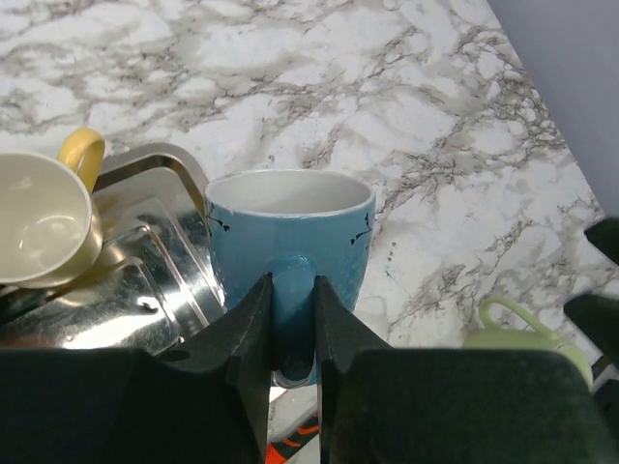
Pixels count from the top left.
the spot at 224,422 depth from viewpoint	6 centimetres
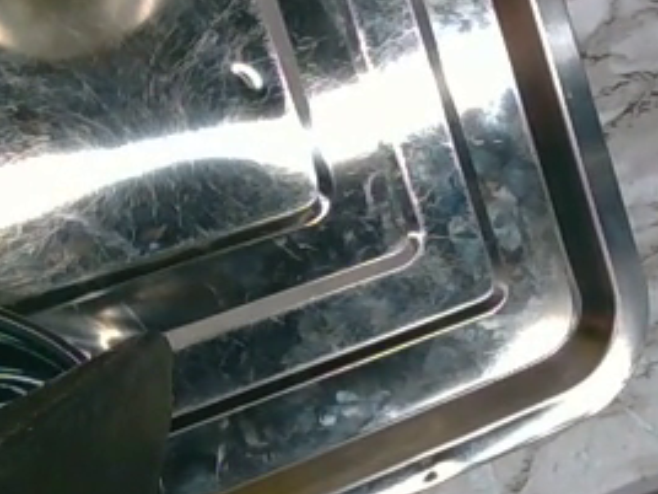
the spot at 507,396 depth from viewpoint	30 centimetres
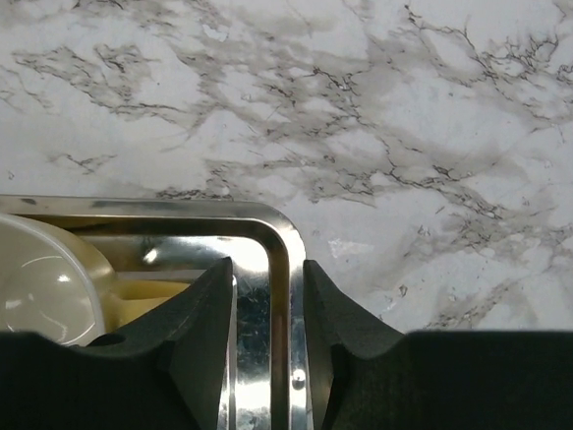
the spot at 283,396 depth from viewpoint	23 centimetres
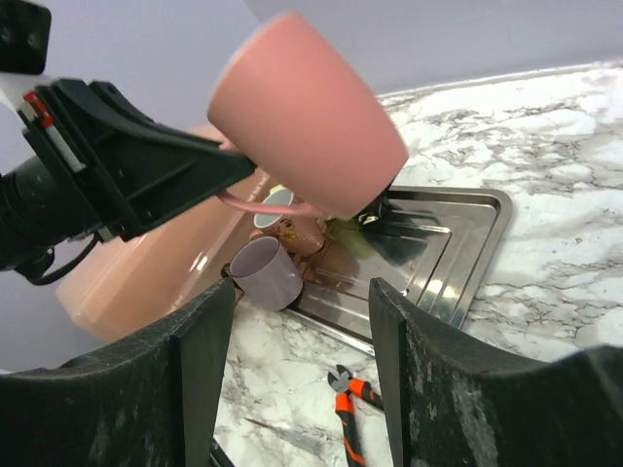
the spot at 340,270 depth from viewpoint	58 centimetres
